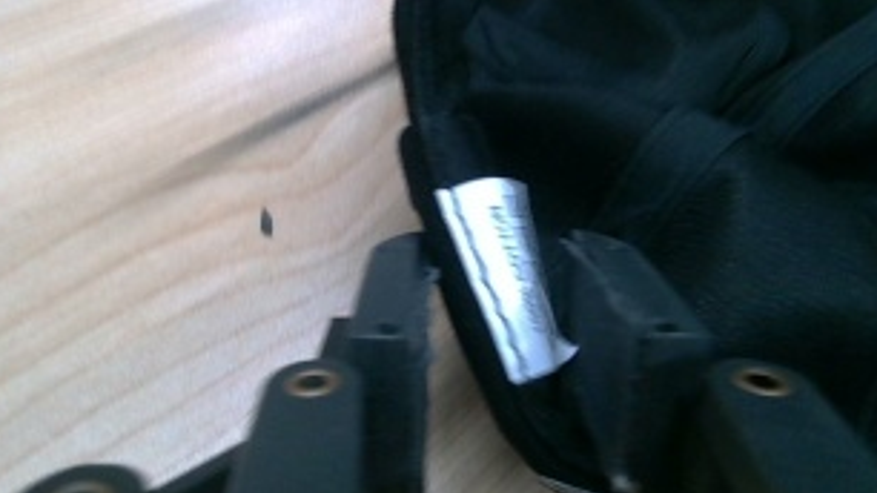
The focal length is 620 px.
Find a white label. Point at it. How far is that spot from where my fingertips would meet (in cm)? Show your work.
Where the fingertips would meet: pixel (489, 285), depth: about 11.2 cm
White label: pixel (505, 285), depth: about 9.3 cm
Ahead = object depth - fingertip depth = 9.3 - 11.2 = -1.9 cm
Right of the fingertips: about 0.1 cm
Down from the fingertips: about -0.1 cm
Distance = sqrt(ahead^2 + right^2 + down^2) = sqrt((-1.9)^2 + 0.1^2 + (-0.1)^2) = 1.9 cm
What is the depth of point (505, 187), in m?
0.10
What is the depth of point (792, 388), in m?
0.07
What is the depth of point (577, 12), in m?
0.17
